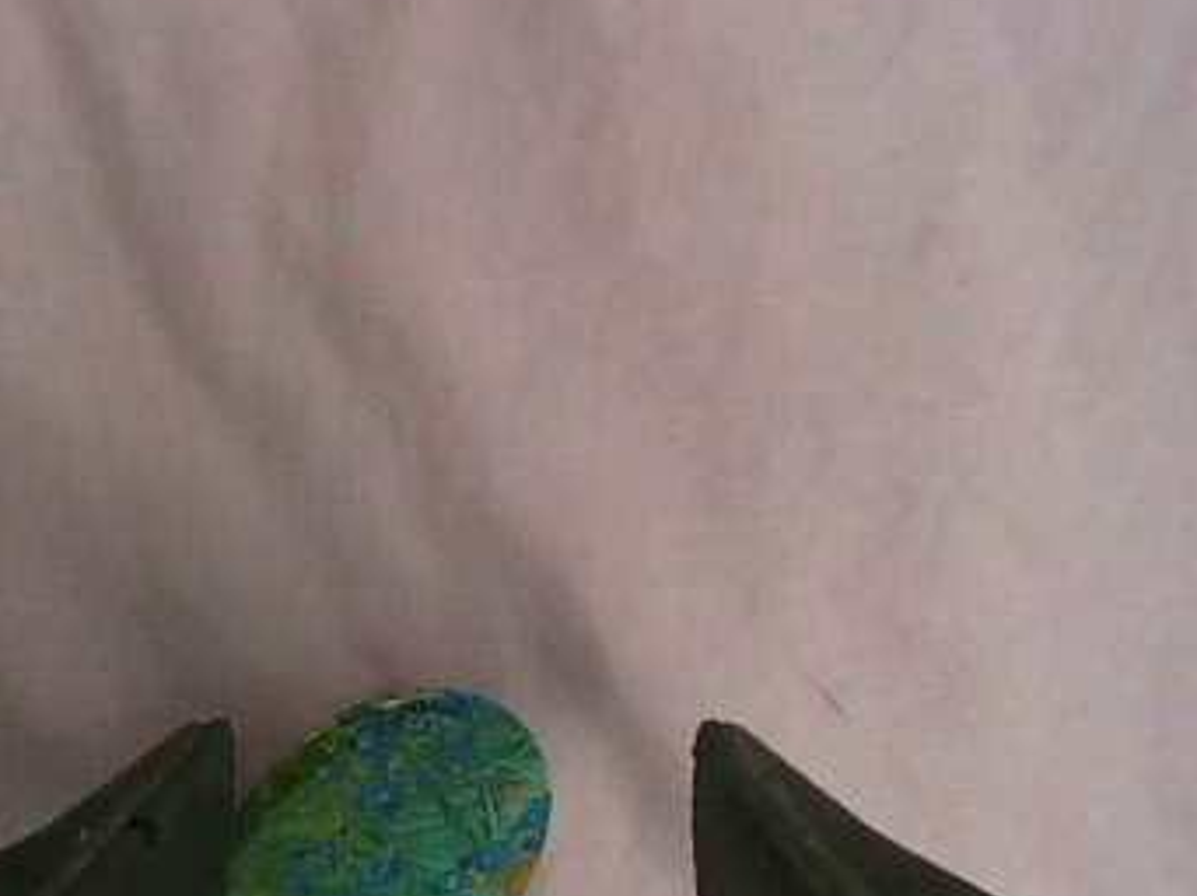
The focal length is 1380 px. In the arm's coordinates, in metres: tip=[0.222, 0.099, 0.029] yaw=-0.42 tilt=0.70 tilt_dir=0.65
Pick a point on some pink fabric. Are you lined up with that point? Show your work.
Pink fabric: at (880, 243)
Going straight down, the gripper lands at: (430, 721)
Offset right in the image ~ 0.063 m
Offset up in the image ~ 0.053 m
Image right, in the arm's axes = (cos(yaw), sin(yaw)) = (cos(-0.42), sin(-0.42)) = (0.913, -0.408)
Image up, in the arm's axes = (-sin(yaw), cos(yaw)) = (0.408, 0.913)
Move = offset right * image right + offset up * image up = 0.063 * (0.913, -0.408) + 0.053 * (0.408, 0.913) = (0.079, 0.023) m
Goal = tip + move = (0.222, 0.099) + (0.079, 0.023) = (0.301, 0.122) m
Distance to move = sqrt(0.079**2 + 0.023**2) = 0.082 m
Lined up (within 0.02 m)? 0.082 >= 0.02, so no
